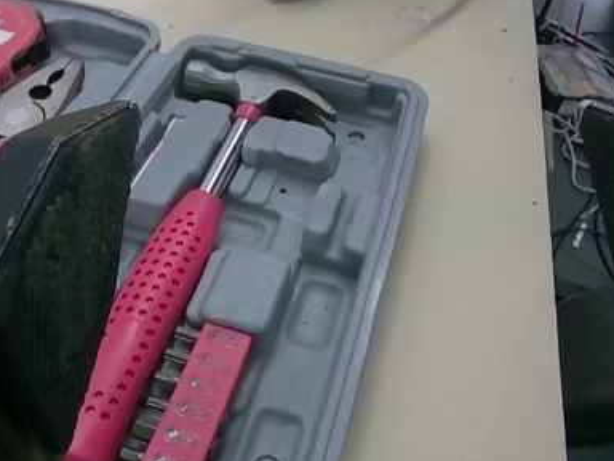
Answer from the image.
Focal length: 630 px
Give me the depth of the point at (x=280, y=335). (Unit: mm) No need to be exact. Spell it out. Two hundred ten millimetres
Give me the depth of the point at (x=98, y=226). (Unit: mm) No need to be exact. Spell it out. Eighty-two millimetres
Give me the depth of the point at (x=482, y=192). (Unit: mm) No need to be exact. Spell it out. Two hundred sixty-eight millimetres
